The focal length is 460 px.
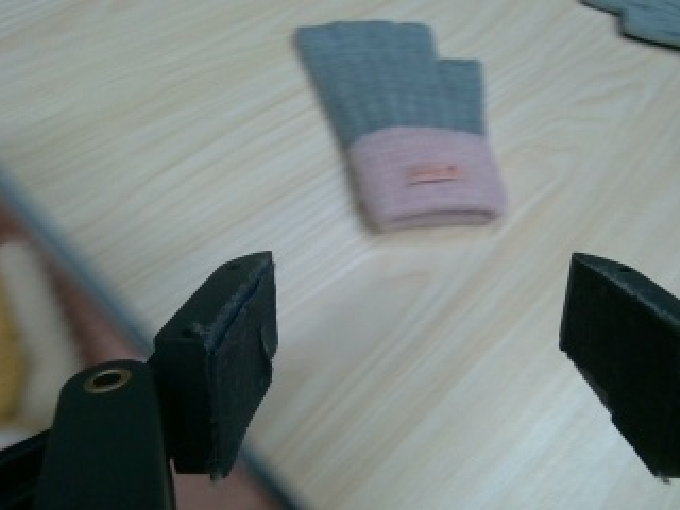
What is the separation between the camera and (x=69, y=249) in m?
0.22

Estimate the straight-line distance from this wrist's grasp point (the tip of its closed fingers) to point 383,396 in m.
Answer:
0.11

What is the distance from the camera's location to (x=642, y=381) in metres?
0.07

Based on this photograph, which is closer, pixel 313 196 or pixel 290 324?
pixel 290 324

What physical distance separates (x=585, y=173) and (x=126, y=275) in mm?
267

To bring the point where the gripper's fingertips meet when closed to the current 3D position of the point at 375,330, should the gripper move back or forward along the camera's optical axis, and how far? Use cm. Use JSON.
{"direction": "forward", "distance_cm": 10.9}

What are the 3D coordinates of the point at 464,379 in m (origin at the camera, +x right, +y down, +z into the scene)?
(0.060, 0.059, 0.216)

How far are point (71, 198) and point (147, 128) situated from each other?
0.176 feet

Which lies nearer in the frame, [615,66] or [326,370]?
[326,370]

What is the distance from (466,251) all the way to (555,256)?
53 mm

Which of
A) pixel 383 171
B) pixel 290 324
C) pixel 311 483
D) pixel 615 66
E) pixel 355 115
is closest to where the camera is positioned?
pixel 311 483

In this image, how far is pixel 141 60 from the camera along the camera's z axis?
0.910 ft

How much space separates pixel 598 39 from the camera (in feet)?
1.12

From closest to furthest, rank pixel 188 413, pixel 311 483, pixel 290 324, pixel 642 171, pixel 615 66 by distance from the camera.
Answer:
1. pixel 188 413
2. pixel 311 483
3. pixel 290 324
4. pixel 642 171
5. pixel 615 66

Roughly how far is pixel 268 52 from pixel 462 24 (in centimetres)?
14.3

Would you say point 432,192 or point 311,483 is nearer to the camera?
point 311,483

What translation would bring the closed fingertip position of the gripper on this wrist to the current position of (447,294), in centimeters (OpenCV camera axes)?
(3.6, 1.3, 12.1)

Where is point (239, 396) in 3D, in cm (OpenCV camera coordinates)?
(-1.7, 2.4, 8.1)

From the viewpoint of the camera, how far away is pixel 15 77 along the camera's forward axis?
0.860 feet

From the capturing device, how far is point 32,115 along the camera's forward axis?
253 millimetres

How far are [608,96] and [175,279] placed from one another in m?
0.31

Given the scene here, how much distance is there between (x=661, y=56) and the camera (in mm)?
342

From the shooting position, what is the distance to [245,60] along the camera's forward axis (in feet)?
0.94

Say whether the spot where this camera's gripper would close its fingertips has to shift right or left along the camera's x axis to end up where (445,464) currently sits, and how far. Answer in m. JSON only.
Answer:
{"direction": "right", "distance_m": 0.027}

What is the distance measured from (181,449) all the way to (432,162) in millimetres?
201

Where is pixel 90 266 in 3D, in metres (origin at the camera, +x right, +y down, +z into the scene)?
(-0.114, 0.005, 0.221)

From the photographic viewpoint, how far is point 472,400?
0.21 meters
